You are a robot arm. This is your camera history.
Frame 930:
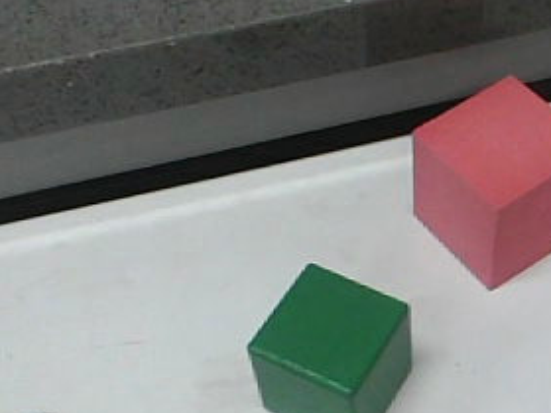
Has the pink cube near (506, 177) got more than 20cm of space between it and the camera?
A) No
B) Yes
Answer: B
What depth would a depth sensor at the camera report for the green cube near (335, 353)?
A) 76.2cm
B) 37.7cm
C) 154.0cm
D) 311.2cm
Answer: B
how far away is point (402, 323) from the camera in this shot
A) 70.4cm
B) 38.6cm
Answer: B
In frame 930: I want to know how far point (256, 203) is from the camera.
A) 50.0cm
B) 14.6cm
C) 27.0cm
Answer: A
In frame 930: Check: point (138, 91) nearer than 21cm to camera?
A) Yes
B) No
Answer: B
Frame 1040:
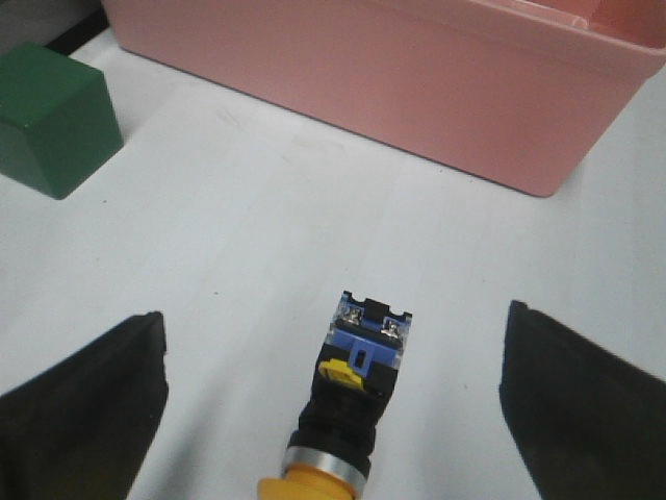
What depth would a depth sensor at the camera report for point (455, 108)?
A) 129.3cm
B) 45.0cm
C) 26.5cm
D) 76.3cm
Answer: C
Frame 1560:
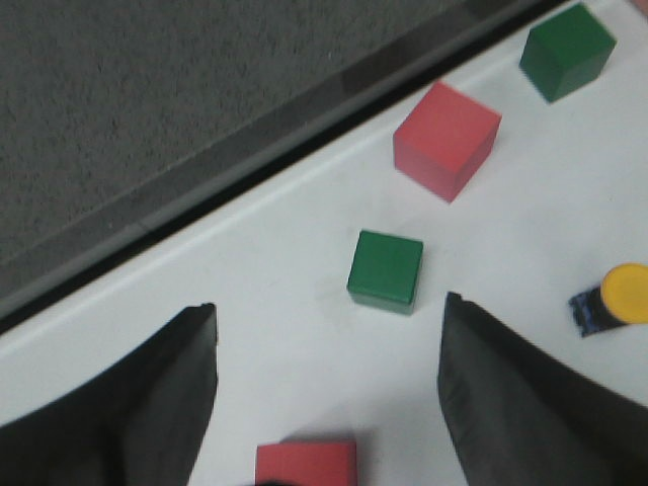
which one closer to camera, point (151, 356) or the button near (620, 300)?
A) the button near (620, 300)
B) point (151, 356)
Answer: B
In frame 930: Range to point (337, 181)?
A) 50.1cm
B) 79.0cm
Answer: A
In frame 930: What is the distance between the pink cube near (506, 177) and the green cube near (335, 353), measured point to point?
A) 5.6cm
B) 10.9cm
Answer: B
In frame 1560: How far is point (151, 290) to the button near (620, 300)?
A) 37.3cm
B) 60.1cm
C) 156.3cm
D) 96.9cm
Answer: A
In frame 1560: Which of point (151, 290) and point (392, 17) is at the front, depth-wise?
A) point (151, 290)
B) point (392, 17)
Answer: B
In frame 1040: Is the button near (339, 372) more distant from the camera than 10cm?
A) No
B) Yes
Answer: B
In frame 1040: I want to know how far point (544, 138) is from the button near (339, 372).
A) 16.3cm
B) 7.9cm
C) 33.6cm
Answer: A
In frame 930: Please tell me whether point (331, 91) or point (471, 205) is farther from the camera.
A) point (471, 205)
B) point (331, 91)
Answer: B
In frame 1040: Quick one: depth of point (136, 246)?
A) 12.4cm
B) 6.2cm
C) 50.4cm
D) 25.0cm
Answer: D
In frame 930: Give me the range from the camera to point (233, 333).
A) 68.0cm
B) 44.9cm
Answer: B
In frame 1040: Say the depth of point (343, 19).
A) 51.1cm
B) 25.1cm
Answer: B
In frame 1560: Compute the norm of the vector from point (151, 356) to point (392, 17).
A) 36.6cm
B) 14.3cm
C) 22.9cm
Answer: A
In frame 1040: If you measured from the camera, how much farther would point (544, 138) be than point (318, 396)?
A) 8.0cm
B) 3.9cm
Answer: A
